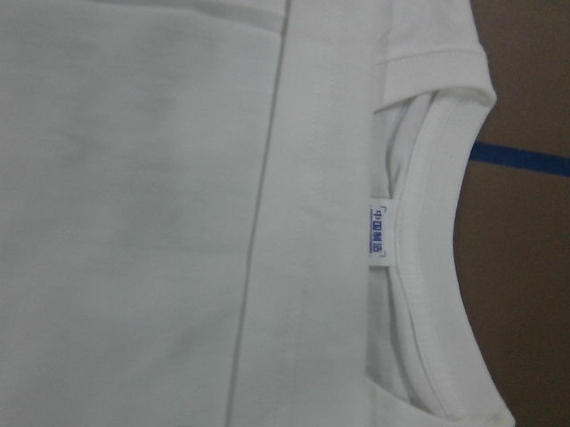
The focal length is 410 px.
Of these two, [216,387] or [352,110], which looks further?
[352,110]

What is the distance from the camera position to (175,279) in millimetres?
160

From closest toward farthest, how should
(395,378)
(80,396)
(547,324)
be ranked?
(80,396), (395,378), (547,324)

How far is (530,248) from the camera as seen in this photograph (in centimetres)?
19.6

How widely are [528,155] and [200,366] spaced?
0.182 metres

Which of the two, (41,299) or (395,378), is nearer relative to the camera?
(41,299)

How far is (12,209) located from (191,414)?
102mm

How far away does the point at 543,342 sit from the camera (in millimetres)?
191

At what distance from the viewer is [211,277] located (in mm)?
162

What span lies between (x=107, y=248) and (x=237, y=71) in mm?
91

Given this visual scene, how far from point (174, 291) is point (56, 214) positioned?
0.175ft

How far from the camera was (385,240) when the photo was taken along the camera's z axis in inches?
7.00

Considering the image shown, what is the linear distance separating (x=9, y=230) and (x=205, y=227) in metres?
0.072

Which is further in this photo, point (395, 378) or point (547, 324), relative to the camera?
point (547, 324)

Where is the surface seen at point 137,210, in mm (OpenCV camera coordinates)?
(-58, -1, 161)

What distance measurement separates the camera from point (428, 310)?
0.576 ft

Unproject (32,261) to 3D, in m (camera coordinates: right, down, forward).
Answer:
(-0.094, 0.018, 0.153)

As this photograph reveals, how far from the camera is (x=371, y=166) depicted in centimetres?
18.3

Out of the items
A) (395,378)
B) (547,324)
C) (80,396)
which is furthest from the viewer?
(547,324)

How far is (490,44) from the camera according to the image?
0.208 metres

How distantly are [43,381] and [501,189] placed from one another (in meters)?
0.210

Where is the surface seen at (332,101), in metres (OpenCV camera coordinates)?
(0.020, -0.049, 0.181)

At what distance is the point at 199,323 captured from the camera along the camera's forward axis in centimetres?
15.9
